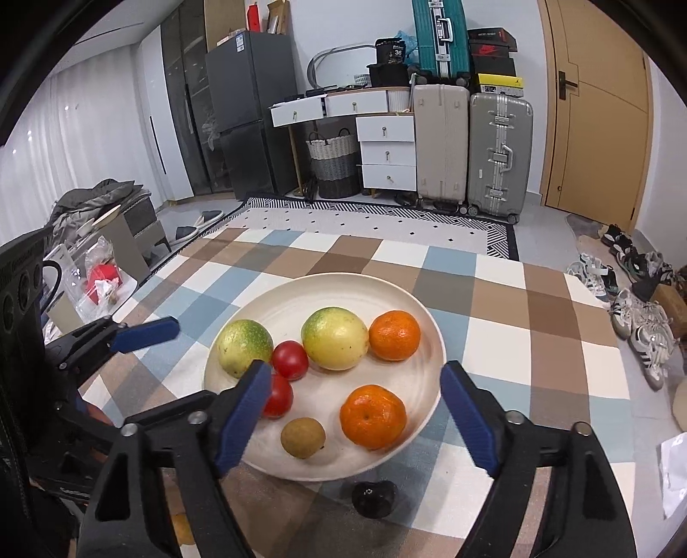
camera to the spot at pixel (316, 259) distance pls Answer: 34.3 cm
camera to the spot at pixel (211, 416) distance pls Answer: 6.9 cm
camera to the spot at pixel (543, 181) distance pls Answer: 148.4 cm
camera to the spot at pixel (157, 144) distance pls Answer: 208.3 cm
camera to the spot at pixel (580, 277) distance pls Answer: 77.0 cm
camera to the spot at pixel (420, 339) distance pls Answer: 19.7 cm
